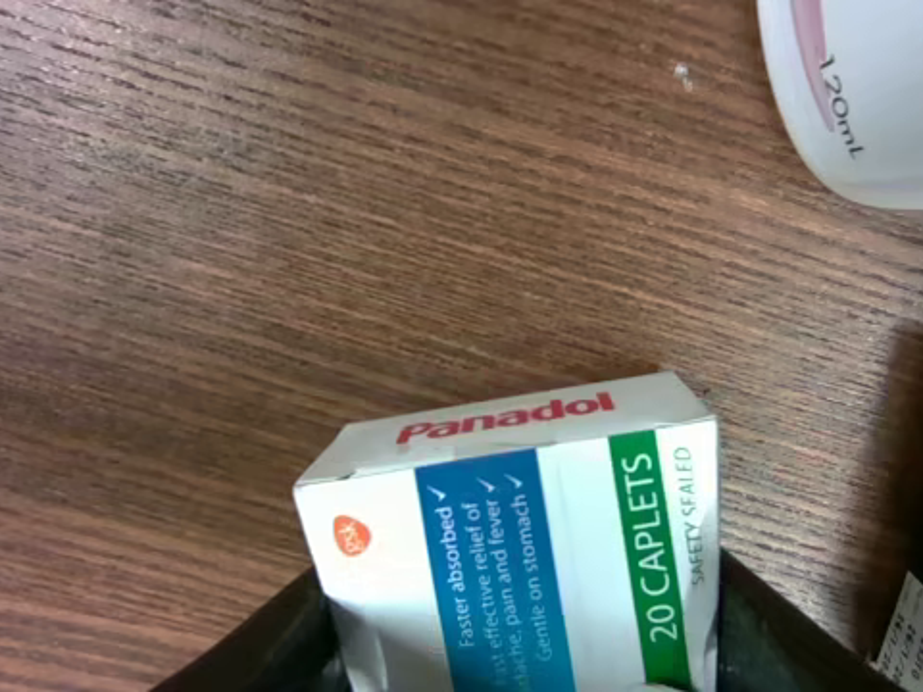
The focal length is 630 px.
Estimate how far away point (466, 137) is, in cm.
8.9
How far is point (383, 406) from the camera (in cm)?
9.8
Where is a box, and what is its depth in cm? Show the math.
Pixel: (508, 516)
Endpoints: (304, 532), (716, 532)
Apparent span = 716 - 304 = 412 px
Real span ≈ 4.8 cm
Depth = focal length · real span / apparent span = 630 · 4.8 / 412 = 7.3 cm
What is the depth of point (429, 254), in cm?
9.3
